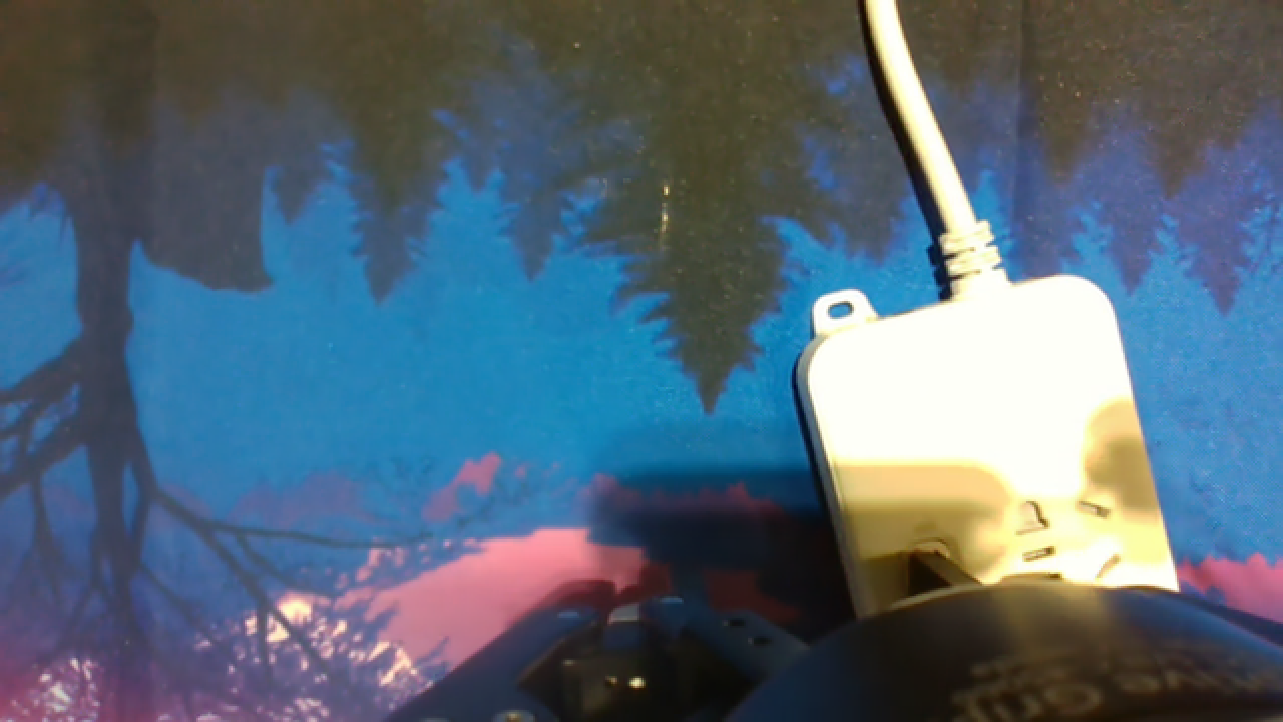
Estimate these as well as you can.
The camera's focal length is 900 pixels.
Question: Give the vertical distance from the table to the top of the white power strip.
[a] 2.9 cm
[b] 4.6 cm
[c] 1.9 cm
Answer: a

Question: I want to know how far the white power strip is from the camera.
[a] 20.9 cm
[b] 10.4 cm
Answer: a

